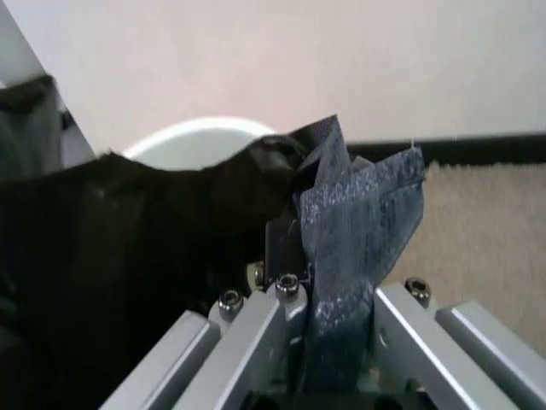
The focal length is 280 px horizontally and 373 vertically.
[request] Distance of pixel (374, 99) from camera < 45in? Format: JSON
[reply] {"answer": true}
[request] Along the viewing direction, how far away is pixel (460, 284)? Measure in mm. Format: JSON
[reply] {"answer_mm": 422}
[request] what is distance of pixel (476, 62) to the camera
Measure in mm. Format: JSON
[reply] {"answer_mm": 436}
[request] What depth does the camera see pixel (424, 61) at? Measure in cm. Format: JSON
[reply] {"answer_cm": 45.0}
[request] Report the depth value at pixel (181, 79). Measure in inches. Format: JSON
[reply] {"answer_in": 22.0}
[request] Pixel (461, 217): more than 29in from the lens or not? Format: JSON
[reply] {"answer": false}
